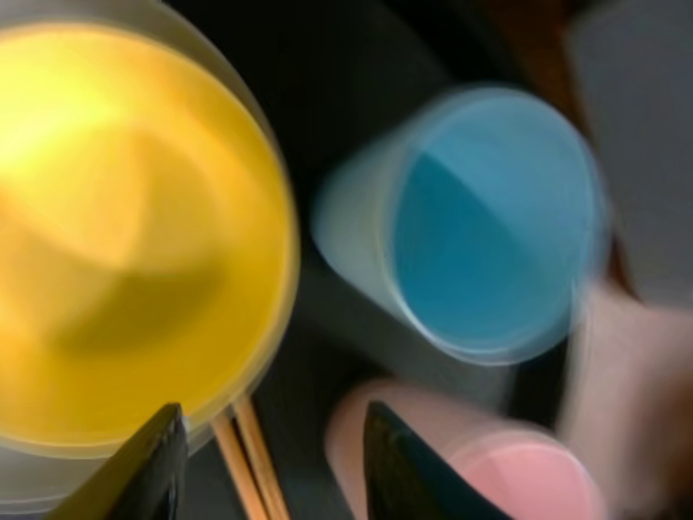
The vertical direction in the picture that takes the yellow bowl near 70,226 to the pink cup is down.
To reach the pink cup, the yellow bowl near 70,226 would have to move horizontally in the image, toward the right.
